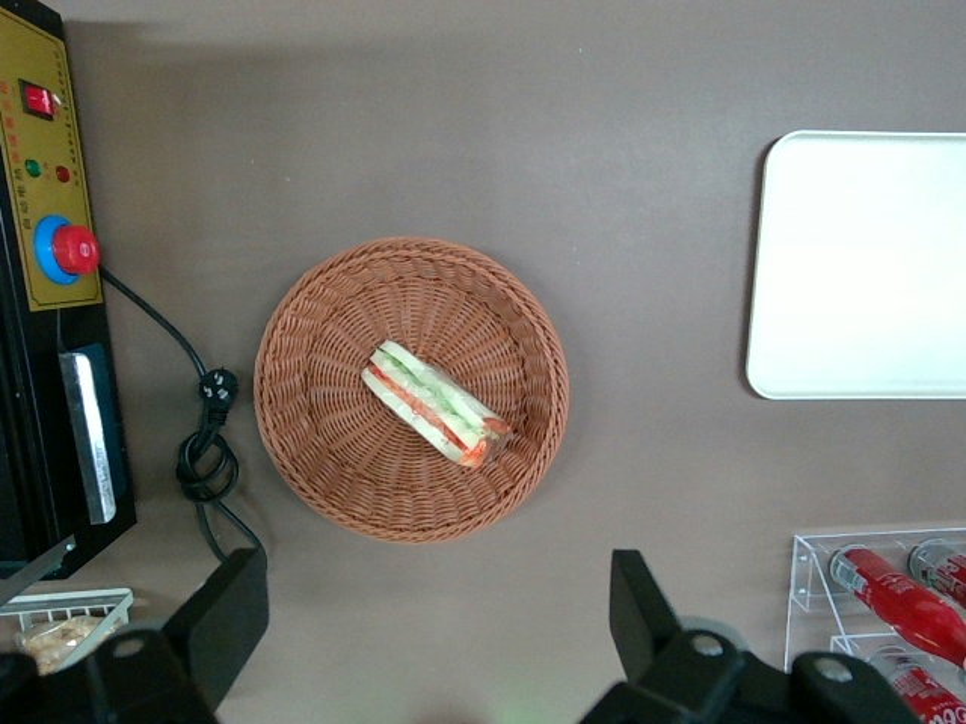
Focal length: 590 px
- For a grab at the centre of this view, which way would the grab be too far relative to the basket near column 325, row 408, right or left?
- right
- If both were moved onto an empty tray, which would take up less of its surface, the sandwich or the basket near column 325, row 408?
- the sandwich
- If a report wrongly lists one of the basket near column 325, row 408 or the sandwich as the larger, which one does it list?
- the sandwich
